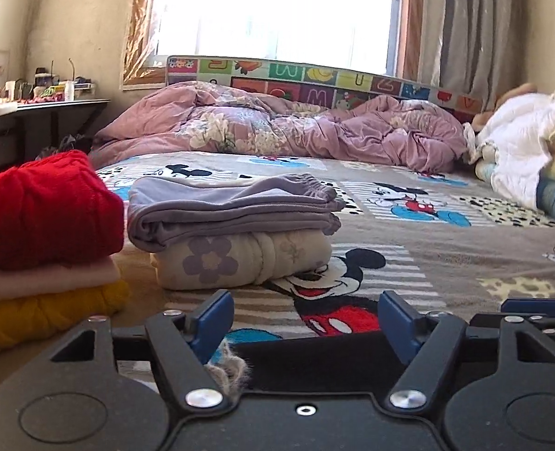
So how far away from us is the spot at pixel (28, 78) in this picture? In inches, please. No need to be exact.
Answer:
About 61 in.
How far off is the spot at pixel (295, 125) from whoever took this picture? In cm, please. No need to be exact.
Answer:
142 cm or so.
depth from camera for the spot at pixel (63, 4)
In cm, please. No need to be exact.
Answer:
Somewhere near 143 cm.
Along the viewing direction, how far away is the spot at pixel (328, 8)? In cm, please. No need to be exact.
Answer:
Roughly 164 cm.
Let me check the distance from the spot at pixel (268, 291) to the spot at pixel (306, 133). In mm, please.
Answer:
Roughly 1107 mm in a straight line.
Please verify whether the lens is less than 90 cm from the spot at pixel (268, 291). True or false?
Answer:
true
